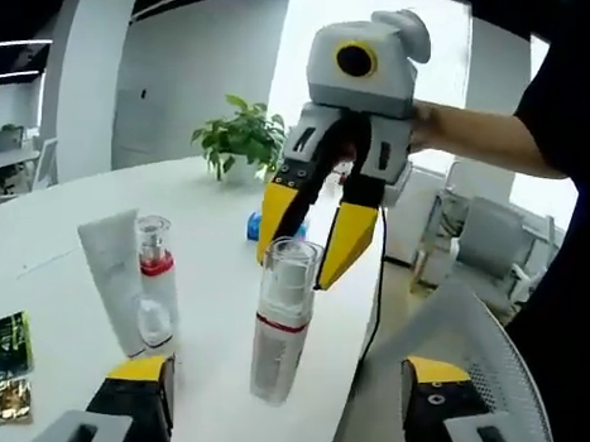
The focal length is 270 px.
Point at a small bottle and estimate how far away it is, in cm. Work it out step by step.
Pixel: (291, 259)
Edges: (256, 316), (308, 324)
Size in pixels = √((308 − 256)² + (324 − 316)²) = 53 px
Physical size ≈ 2.8 cm
Distance from the camera = focal length × physical size / size in pixels = 270 × 2.8 / 53 = 14.3 cm
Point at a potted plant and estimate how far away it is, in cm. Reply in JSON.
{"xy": [240, 145], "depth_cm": 94.0}
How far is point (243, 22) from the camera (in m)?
2.101
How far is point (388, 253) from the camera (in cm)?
242.0
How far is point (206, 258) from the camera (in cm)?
51.3
